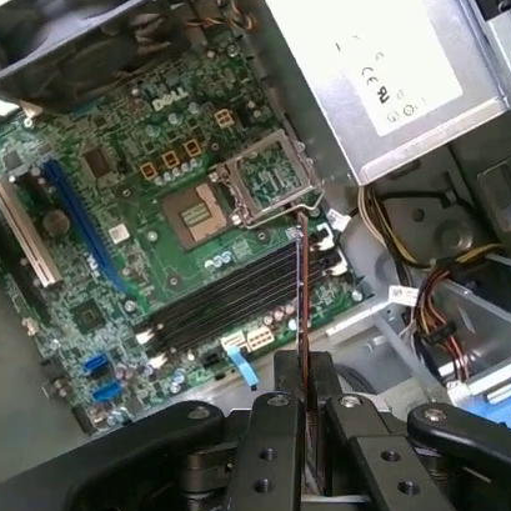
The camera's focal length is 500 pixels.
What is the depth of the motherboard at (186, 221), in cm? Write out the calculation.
Physical span ≈ 25.0 cm
Edge pixels: (15, 306), (308, 161)
Apparent span = √((308 - 15)² + (306 - 161)²) = 327 px
Depth = focal length · physical span / apparent span = 500 · 25.0 / 327 = 38.2 cm
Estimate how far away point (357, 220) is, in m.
0.381
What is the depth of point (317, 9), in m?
0.219
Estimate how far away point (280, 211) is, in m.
0.366
